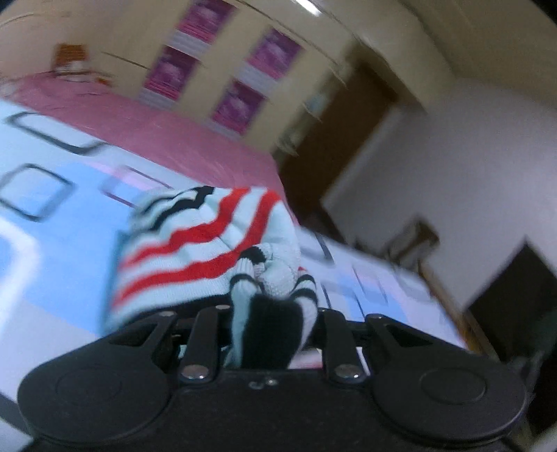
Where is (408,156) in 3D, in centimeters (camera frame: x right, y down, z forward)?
(148.5, -88.2, 250.6)

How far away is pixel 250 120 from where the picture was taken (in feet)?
7.446

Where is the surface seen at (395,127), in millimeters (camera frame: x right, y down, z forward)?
(1530, -1380, 2816)

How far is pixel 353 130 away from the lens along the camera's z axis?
114.92 inches

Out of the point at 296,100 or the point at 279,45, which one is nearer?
the point at 279,45

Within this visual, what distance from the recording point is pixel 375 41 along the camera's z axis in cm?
187.5

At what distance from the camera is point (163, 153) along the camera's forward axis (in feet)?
3.380

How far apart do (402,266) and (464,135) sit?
4.821 ft

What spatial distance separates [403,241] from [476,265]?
0.787 metres

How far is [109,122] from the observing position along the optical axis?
103.3 cm

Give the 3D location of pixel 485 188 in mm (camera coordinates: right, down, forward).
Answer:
(1763, -400, 1602)

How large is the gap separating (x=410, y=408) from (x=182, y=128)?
65.68 inches

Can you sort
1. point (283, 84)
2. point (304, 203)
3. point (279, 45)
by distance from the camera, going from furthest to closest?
point (304, 203) > point (283, 84) > point (279, 45)

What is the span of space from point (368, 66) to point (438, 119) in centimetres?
101.1

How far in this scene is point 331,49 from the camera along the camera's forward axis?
1922 millimetres

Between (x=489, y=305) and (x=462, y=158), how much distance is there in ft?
4.611

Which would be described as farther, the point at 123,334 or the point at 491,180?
the point at 491,180

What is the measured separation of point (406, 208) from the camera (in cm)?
234.3

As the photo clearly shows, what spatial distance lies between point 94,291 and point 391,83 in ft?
10.937

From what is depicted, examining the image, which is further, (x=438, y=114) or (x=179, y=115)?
(x=438, y=114)

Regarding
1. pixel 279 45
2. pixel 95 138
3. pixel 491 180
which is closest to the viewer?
pixel 95 138

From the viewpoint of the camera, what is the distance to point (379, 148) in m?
2.956

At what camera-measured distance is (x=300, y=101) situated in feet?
7.353
